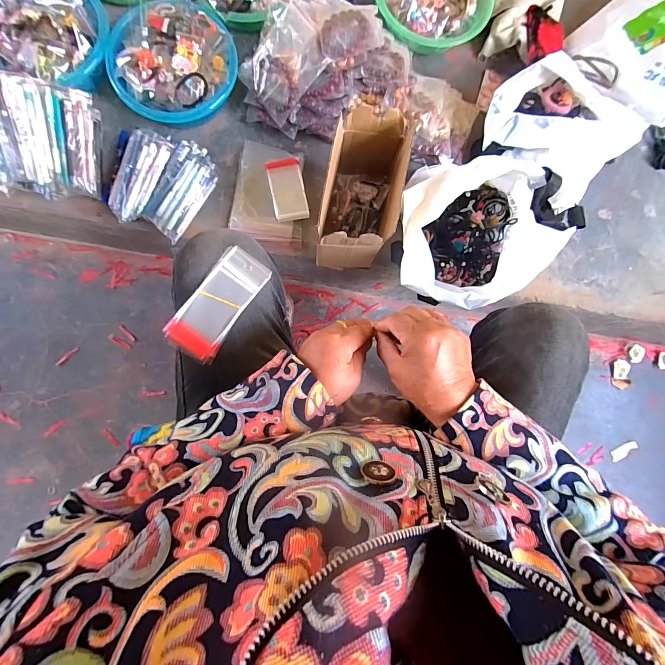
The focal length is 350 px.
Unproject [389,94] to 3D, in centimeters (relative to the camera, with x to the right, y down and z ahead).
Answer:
(10.5, -43.8, 64.9)

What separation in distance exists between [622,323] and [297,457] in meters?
0.865

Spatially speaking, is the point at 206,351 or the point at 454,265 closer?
the point at 206,351

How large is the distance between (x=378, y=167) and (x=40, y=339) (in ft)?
2.831

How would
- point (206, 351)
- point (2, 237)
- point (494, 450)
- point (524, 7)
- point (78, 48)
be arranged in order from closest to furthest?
1. point (494, 450)
2. point (206, 351)
3. point (78, 48)
4. point (524, 7)
5. point (2, 237)

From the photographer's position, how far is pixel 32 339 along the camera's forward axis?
32.60 inches

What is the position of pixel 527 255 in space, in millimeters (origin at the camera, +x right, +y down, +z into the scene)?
(340, -134, 608)

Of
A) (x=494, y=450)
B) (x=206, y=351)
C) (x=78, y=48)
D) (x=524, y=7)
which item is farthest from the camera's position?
(x=524, y=7)

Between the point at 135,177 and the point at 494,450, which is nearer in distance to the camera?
the point at 494,450

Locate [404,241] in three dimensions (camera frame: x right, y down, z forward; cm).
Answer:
(11.9, -14.9, 57.4)

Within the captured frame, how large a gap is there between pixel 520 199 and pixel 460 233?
134 millimetres

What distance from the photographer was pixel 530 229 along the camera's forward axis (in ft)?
2.072

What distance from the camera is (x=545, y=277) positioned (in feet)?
2.411

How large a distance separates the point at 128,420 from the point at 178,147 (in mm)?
600

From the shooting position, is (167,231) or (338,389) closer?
(338,389)

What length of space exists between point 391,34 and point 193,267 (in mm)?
675

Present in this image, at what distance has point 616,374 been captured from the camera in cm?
91.8

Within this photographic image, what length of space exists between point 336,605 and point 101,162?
2.650 ft

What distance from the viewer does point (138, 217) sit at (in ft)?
2.095

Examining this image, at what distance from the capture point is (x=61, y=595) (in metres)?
0.164

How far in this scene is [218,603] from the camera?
165mm

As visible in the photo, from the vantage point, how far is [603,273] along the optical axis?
0.740 m

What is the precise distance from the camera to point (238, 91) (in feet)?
2.313
